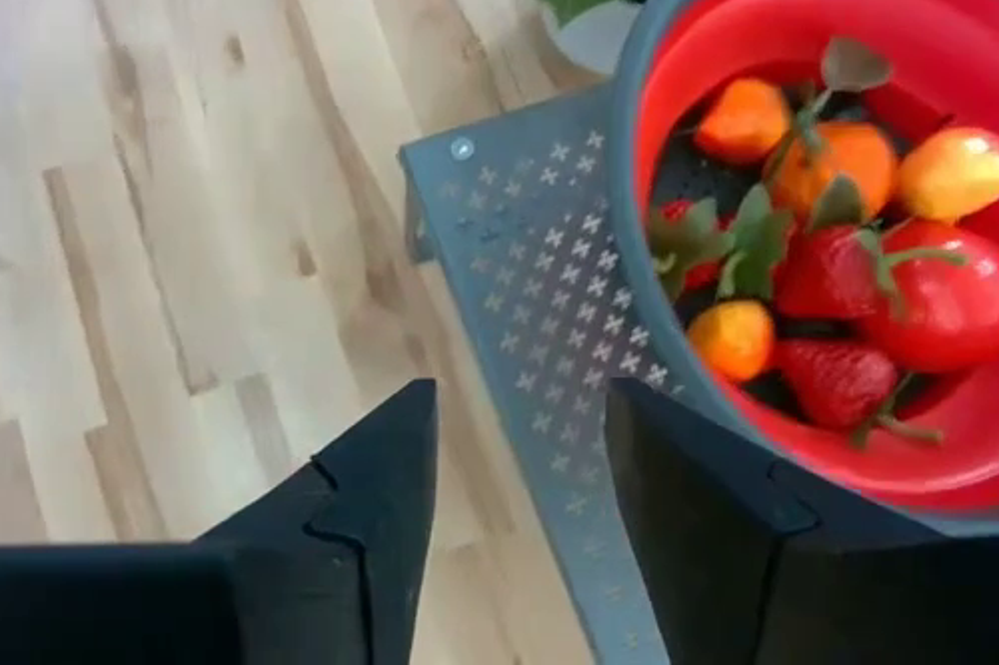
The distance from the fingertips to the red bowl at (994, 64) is 9.4 in.
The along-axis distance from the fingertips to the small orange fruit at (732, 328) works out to 4.3 in.
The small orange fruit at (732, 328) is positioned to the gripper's right.
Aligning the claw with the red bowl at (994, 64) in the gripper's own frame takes 6.9 in to the right and 2.1 in up.
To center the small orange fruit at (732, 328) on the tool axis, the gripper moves 3.0 in to the right and 1.2 in down.
